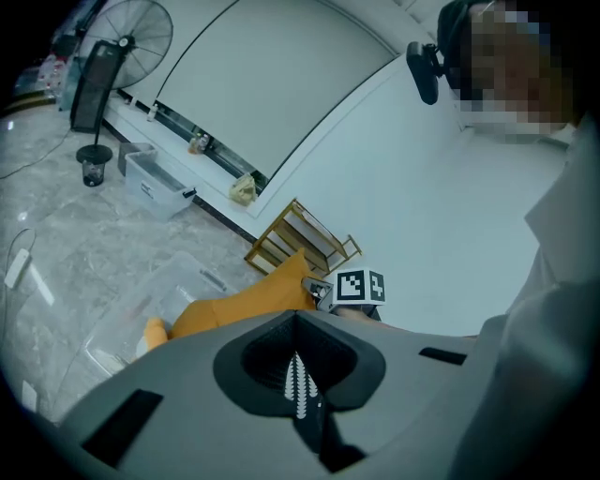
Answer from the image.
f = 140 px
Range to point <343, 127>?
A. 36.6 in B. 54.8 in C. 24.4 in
A
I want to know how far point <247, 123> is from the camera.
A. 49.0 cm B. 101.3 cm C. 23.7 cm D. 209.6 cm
B
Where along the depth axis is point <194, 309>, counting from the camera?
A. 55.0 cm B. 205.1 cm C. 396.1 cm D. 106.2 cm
A
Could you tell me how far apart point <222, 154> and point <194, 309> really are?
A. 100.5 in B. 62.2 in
B
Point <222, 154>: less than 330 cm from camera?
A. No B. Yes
B
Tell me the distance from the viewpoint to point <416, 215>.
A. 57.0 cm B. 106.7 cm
B
